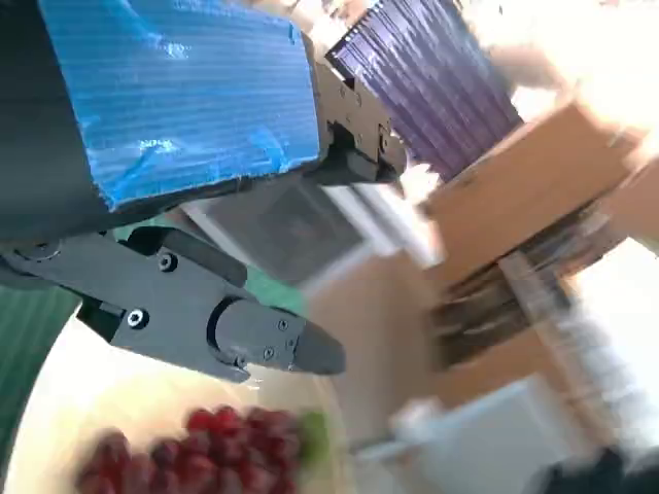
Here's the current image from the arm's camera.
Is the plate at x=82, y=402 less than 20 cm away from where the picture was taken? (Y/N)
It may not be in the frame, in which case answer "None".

N

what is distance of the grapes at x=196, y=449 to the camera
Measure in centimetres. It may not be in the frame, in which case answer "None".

25.3

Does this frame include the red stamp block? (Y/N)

N

